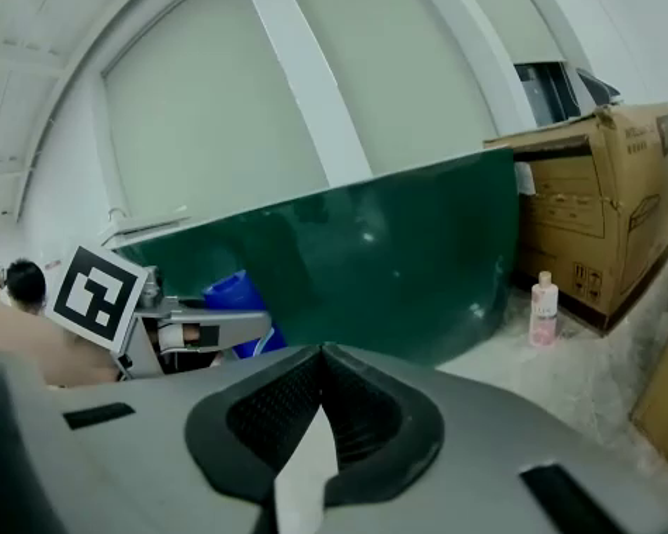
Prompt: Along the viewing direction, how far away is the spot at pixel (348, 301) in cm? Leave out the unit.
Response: 40.4

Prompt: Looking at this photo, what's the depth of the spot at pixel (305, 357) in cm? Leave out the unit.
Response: 9.5

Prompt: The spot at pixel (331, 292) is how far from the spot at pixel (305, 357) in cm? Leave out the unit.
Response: 29.7

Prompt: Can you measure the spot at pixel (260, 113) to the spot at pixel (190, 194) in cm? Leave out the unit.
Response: 66.0

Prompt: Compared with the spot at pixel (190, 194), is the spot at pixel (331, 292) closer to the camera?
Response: yes

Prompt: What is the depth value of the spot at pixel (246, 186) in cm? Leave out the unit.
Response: 106.2

